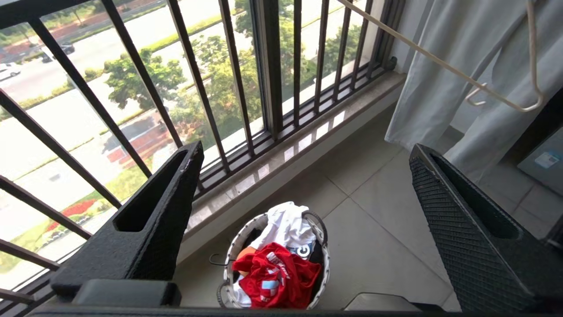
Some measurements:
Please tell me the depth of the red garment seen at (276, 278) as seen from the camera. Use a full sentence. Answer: From the lens, the red garment seen at (276, 278) is about 87 centimetres away.
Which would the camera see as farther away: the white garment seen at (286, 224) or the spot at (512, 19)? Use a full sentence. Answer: When the white garment seen at (286, 224) and the spot at (512, 19) are compared by camera distance, the farther is the white garment seen at (286, 224).
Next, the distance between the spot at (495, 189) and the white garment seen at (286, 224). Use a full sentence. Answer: Going straight from the spot at (495, 189) to the white garment seen at (286, 224) covers 124 centimetres.
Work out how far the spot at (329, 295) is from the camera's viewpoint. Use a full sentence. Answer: The camera is separated from the spot at (329, 295) by 124 centimetres.
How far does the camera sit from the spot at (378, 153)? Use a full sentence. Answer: Looking through the camera, the spot at (378, 153) is about 165 centimetres away.
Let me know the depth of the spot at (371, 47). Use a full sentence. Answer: The picture puts the spot at (371, 47) at a depth of 143 centimetres.
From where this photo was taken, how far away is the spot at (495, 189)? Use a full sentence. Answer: Seen from the camera, the spot at (495, 189) lies at a depth of 152 centimetres.
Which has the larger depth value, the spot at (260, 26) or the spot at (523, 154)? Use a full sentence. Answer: Given the spot at (260, 26) and the spot at (523, 154), the farther one from the lens is the spot at (523, 154).
